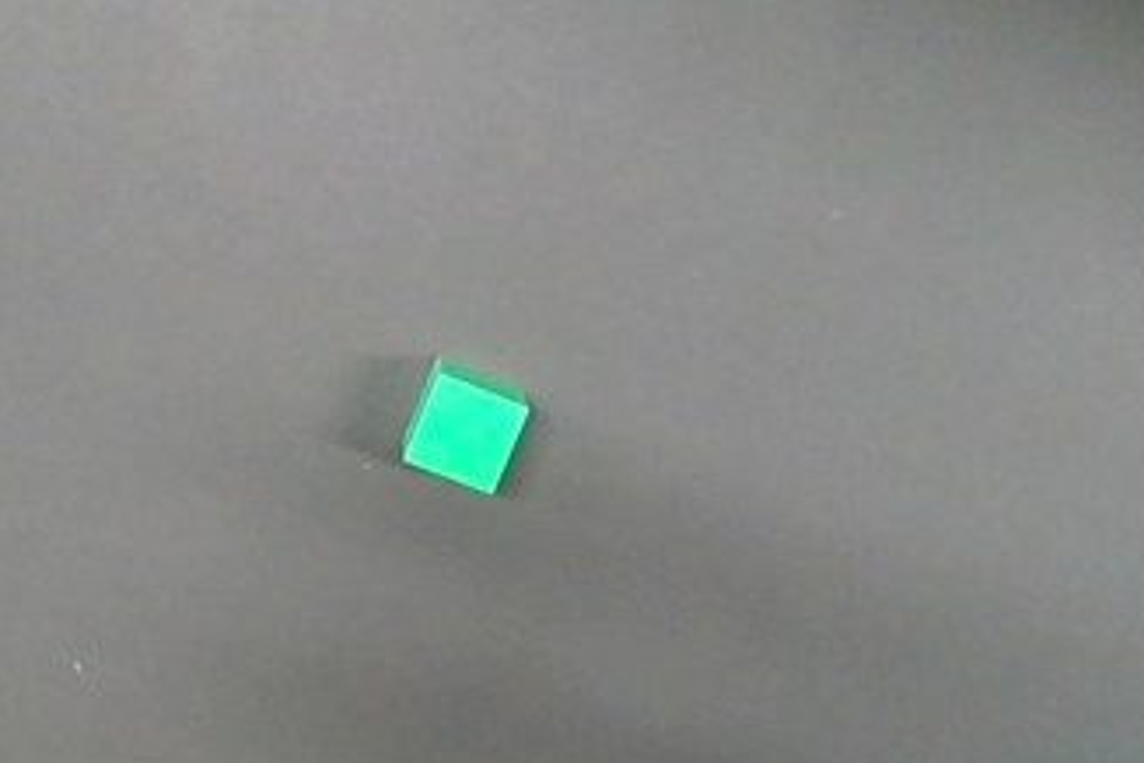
**Question:** is the green cube thinner than 2 inches across
Write 1 for yes and 0 for no.
**Answer:** 1

